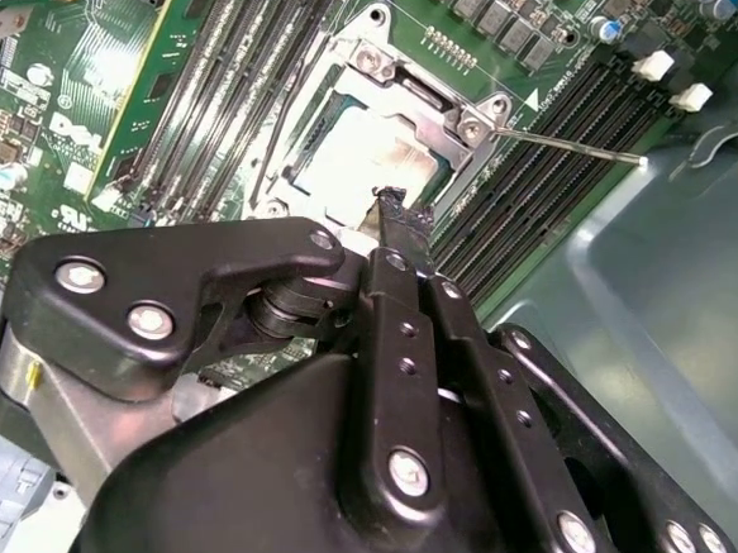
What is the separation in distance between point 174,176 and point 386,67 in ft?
0.30

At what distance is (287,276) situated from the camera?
10.3cm

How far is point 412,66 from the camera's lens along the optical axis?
0.17 m

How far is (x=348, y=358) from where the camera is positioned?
0.09 metres

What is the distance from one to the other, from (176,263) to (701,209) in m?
0.17

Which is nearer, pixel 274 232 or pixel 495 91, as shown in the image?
pixel 274 232

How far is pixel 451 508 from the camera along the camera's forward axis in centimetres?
7.1

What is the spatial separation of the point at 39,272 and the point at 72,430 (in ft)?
0.07

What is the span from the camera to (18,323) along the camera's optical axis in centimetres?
6.7

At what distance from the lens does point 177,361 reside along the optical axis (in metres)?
0.07

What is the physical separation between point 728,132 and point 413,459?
0.582 ft

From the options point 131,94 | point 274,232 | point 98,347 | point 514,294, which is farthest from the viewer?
point 514,294

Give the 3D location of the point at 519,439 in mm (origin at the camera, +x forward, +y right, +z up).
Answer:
(80, 23, -25)

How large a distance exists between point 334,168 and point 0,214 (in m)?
0.14

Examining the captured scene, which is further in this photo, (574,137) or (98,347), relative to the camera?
(574,137)

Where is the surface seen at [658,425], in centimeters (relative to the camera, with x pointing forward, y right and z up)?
(15.0, 8.5, -4.4)

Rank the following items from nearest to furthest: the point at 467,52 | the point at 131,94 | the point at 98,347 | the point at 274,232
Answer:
the point at 98,347, the point at 274,232, the point at 131,94, the point at 467,52

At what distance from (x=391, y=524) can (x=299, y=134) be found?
0.16 meters

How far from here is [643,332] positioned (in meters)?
0.17

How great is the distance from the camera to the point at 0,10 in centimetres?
13.4

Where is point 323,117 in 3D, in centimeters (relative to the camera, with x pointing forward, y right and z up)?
(18.5, -1.7, 5.9)

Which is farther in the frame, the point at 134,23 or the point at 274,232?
the point at 134,23

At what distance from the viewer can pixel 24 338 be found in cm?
6.7
